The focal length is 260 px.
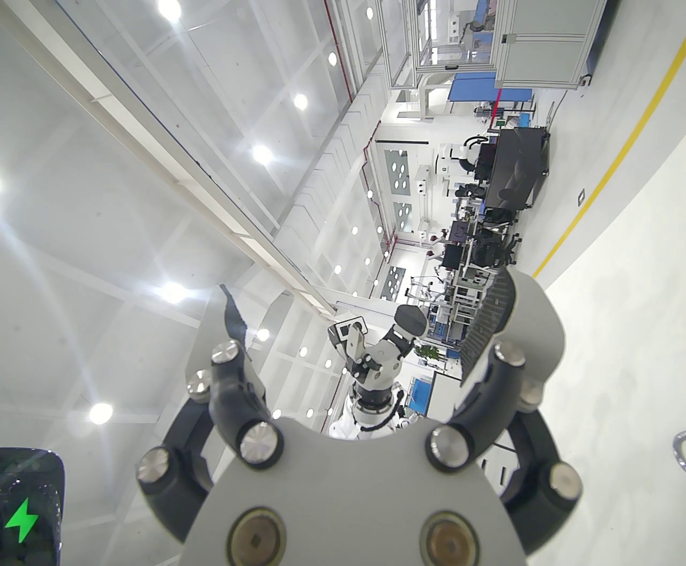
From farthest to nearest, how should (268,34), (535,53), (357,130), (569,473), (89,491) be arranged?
(357,130) → (268,34) → (89,491) → (535,53) → (569,473)

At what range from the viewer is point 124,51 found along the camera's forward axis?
218.5cm

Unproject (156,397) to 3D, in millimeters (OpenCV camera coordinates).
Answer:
(-2454, 1682, 3216)

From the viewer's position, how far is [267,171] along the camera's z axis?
398.7cm

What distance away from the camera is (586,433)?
0.332 m

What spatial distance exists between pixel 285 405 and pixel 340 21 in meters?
7.278

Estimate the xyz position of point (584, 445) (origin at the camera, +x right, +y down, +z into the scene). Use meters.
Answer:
(0.342, 0.248, 0.327)

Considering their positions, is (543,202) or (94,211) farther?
(543,202)

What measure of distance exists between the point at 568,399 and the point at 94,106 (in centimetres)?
330.5

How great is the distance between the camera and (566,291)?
0.503m

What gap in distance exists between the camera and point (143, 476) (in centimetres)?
6.2

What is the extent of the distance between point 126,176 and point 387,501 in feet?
11.494

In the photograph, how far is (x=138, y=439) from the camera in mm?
3061

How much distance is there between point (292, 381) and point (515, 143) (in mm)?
5493

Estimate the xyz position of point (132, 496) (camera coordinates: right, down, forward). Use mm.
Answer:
(-2496, 2684, 2683)

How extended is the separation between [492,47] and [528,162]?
4.975 feet

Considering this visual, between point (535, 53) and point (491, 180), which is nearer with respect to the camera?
point (535, 53)

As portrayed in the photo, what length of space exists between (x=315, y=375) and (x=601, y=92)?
6226mm

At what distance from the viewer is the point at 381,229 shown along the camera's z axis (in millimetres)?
7178

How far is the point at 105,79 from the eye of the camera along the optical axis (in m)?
1.743

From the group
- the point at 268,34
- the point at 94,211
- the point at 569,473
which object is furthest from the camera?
the point at 268,34

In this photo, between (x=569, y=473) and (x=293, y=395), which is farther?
(x=293, y=395)

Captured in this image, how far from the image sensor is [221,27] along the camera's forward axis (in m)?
2.898
